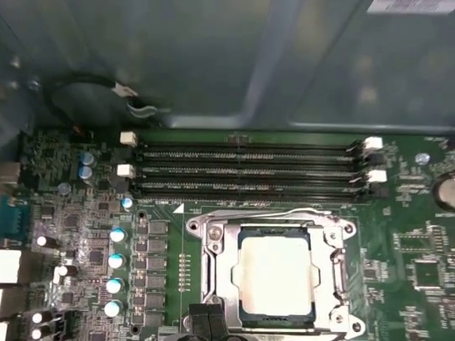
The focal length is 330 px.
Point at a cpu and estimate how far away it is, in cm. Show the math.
Position in the image: (277, 270)
Opposite edges: (271, 235), (271, 315)
Apparent size = 315 − 235 = 80 px
Actual size ≈ 4.4 cm
Depth = focal length × actual size / apparent size = 330 × 4.4 / 80 = 18.2 cm
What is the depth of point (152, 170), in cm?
20.8
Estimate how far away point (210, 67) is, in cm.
15.7
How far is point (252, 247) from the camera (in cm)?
19.1
